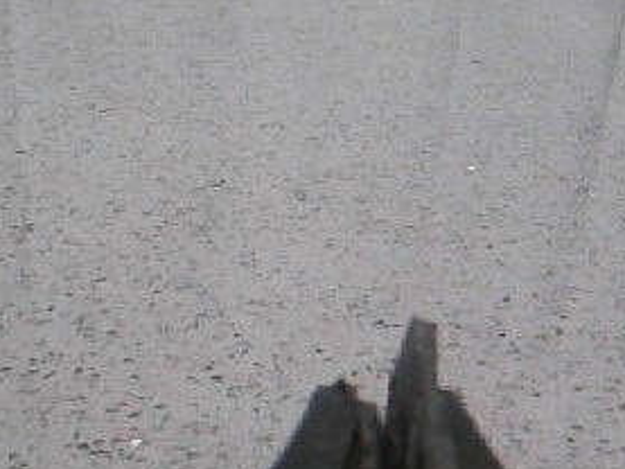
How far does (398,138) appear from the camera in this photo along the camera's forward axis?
420 millimetres

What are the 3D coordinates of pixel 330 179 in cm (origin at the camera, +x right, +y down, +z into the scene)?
(0.6, -1.9, 38.2)

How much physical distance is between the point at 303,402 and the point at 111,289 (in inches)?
2.80

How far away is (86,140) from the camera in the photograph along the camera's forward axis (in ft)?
1.302

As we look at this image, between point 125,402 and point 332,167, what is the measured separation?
0.152 m

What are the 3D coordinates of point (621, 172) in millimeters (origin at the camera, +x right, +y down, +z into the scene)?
(116, -23, 406)

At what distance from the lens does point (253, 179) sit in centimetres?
37.7

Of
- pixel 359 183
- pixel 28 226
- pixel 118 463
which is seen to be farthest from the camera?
pixel 359 183

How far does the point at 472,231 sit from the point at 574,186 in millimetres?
59

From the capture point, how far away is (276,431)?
0.253m

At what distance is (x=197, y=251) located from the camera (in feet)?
1.078

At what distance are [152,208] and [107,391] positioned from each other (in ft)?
0.322

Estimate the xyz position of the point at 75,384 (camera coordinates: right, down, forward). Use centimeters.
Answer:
(-5.5, 3.5, 26.6)

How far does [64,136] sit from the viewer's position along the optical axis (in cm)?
40.0

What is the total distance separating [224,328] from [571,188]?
156mm

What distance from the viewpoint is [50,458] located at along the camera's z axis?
0.241 metres

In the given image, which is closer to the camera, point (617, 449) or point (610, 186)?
point (617, 449)

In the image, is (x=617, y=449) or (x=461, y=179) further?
(x=461, y=179)

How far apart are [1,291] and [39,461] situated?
0.073 metres

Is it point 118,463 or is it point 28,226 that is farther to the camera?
point 28,226

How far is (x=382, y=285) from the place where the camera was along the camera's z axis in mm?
316

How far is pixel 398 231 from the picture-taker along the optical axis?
34.9 cm

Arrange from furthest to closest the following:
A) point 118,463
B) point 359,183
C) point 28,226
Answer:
1. point 359,183
2. point 28,226
3. point 118,463
